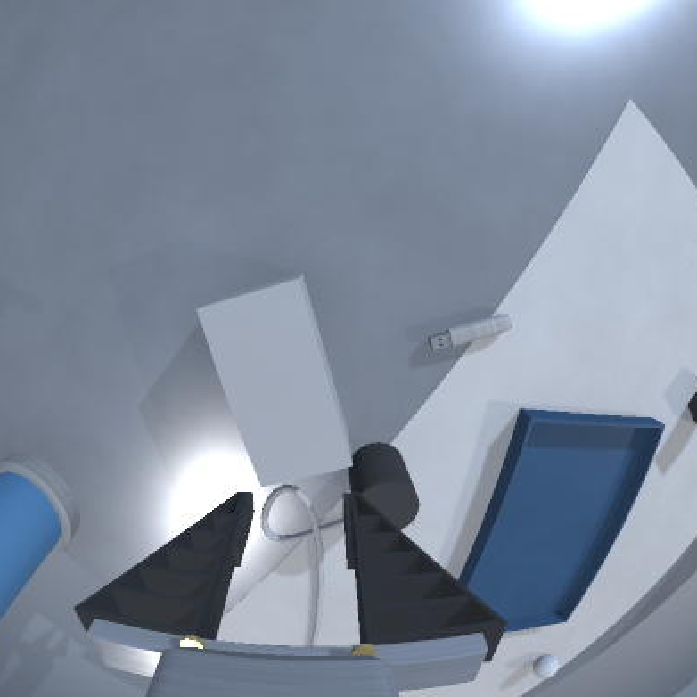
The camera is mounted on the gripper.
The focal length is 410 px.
* **wrist-cam vertical offset from the tool axis to the tray near (x=557, y=512):** down 10.9 centimetres
* **jaw alignment to the plug near (x=471, y=332):** right 9.7 centimetres, then up 4.1 centimetres
* **gripper advance to level with the tray near (x=557, y=512):** 12.0 centimetres
* **forward gap from the jaw tips along the tool axis to the block near (x=277, y=380):** 7.3 centimetres
* **the block near (x=277, y=380) up/down offset (gripper frame):** up 2.3 centimetres
* **fingertip-to-ball near (x=546, y=667) distance:** 44.1 centimetres
